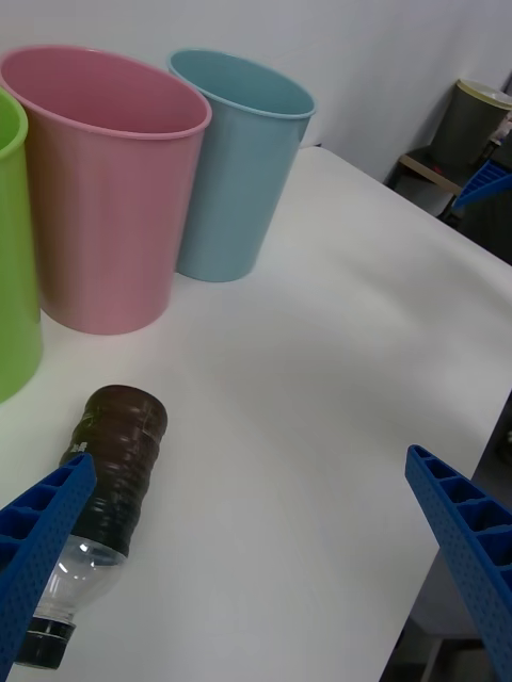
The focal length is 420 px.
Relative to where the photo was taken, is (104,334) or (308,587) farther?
(104,334)

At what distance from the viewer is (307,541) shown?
0.356 meters

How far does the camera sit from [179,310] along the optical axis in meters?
0.504

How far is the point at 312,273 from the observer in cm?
63.1

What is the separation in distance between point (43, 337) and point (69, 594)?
0.838 feet

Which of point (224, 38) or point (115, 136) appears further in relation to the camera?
point (224, 38)

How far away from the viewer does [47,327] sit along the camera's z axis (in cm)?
43.6

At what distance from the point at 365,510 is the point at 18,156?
0.391 metres

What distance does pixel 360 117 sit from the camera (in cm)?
103.9

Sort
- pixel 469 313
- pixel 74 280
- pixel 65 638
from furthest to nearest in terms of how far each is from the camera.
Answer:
pixel 469 313
pixel 74 280
pixel 65 638

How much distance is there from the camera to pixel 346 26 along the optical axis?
76.7cm

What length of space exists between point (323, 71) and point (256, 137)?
0.536 meters

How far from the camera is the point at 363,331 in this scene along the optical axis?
1.854 ft

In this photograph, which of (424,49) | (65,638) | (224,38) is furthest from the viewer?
(424,49)

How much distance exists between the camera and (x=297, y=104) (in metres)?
0.494

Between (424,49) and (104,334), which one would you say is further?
(424,49)

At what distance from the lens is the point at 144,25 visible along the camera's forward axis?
1.641ft

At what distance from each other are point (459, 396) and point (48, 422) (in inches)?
18.53

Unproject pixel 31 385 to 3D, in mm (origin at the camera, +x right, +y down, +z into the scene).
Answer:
(-207, 39, 387)

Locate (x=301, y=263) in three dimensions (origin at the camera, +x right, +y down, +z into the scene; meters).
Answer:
(0.072, -0.122, 0.641)

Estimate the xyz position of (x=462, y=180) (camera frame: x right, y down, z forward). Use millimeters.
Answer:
(722, -566, 1444)

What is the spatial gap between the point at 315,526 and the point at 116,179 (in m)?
0.329

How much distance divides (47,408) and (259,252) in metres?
0.378
